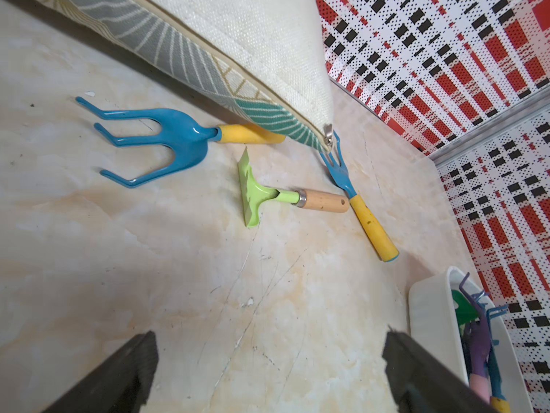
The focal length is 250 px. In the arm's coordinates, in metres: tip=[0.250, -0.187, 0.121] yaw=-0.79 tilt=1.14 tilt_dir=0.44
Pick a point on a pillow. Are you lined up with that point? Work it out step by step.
Pillow: at (237, 42)
Spot straight below the gripper: (176, 358)
Offset right in the picture ≈ -0.027 m (measured in the arm's xy plane; from this camera angle, the point appears right of the landing spot)
Offset up in the picture ≈ 0.182 m
Picture right, in the arm's axes = (cos(yaw), sin(yaw)) = (cos(-0.79), sin(-0.79)) = (0.704, -0.710)
Picture up, in the arm's axes = (-sin(yaw), cos(yaw)) = (0.710, 0.704)
Move = offset right × picture right + offset up × picture up = -0.027 × (0.704, -0.710) + 0.182 × (0.710, 0.704) = (0.110, 0.147) m
New position = tip + move = (0.250, -0.187) + (0.110, 0.147) = (0.360, -0.040) m
Length of the move = √(0.110² + 0.147²) = 0.184 m
Lined up (within 0.02 m)? 0.184 ≥ 0.02, so no
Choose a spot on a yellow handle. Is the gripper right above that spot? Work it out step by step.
Yellow handle: at (385, 248)
Spot straight below the gripper: (176, 358)
Offset right in the picture ≈ 0.267 m
Offset up in the picture ≈ 0.132 m
Picture right, in the arm's axes = (cos(yaw), sin(yaw)) = (cos(-0.79), sin(-0.79)) = (0.704, -0.710)
Picture up, in the arm's axes = (-sin(yaw), cos(yaw)) = (0.710, 0.704)
Move = offset right × picture right + offset up × picture up = 0.267 × (0.704, -0.710) + 0.132 × (0.710, 0.704) = (0.282, -0.097) m
New position = tip + move = (0.250, -0.187) + (0.282, -0.097) = (0.532, -0.284) m
Length of the move = √(0.282² + (-0.097)²) = 0.298 m
Lined up (within 0.02 m)? 0.298 ≥ 0.02, so no
